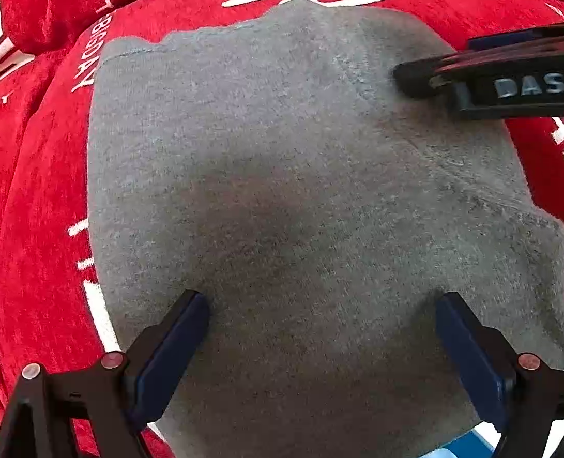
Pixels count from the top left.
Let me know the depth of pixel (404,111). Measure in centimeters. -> 13 cm
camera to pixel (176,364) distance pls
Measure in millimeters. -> 89 mm
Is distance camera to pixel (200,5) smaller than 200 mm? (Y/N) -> N
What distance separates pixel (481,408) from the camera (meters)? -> 0.06 m
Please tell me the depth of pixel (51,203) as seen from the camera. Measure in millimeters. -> 188 mm
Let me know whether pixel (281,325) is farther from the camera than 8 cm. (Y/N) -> Y
